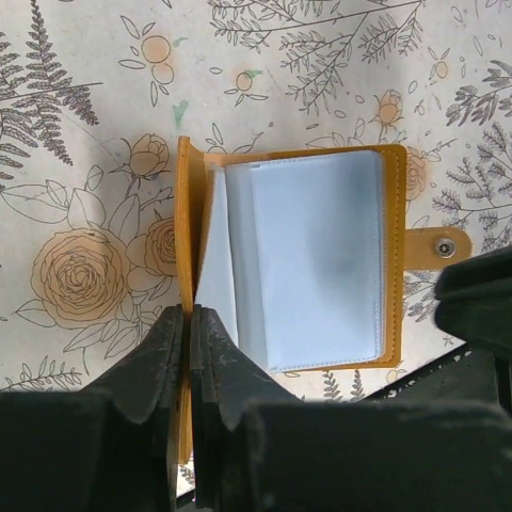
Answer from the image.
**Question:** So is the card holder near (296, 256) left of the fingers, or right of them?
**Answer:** Right.

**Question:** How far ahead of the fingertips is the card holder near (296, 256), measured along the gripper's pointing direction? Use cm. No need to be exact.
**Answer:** 5 cm.

